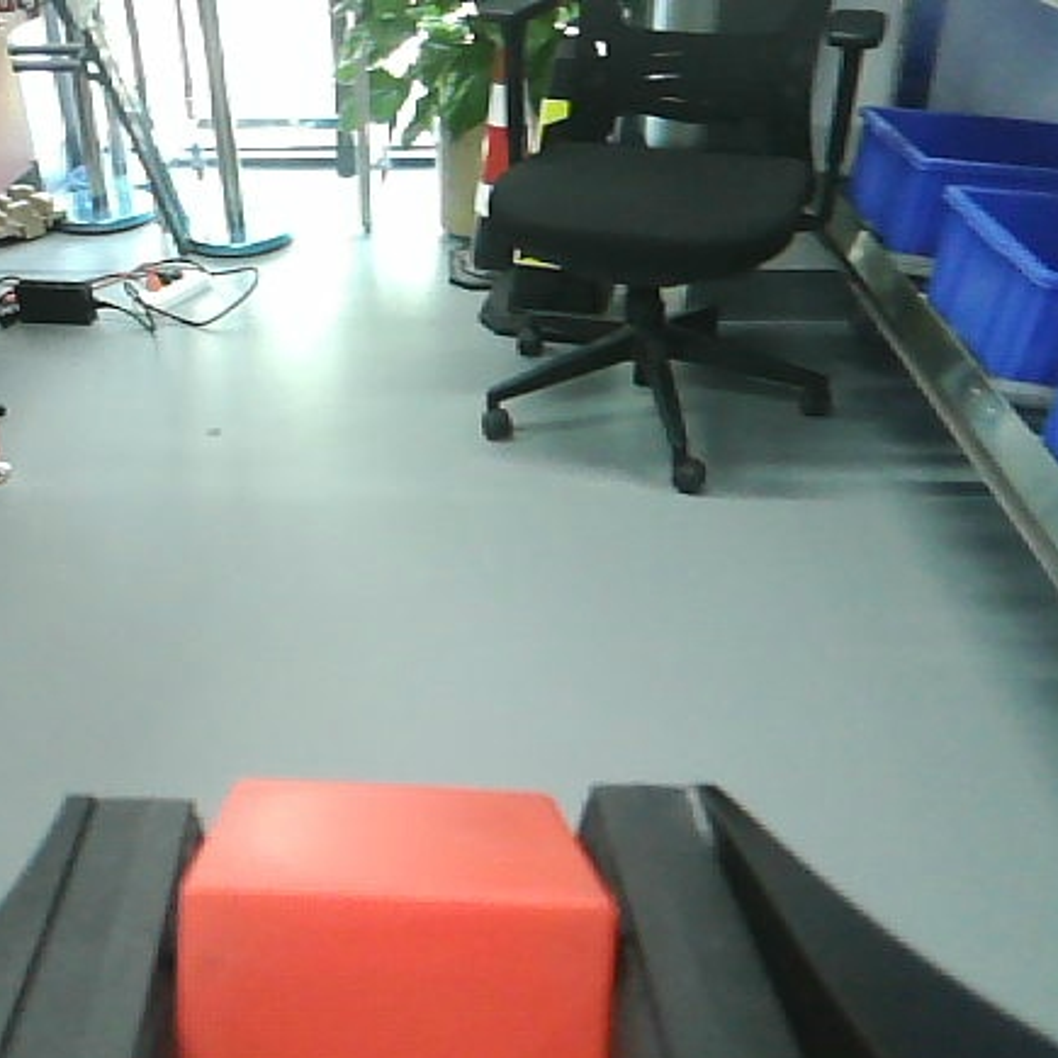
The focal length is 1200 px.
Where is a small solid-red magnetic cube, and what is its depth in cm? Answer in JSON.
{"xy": [395, 949], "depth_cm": 8.9}
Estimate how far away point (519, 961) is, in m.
0.09
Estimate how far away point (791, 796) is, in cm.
142.5
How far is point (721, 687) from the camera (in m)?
1.60
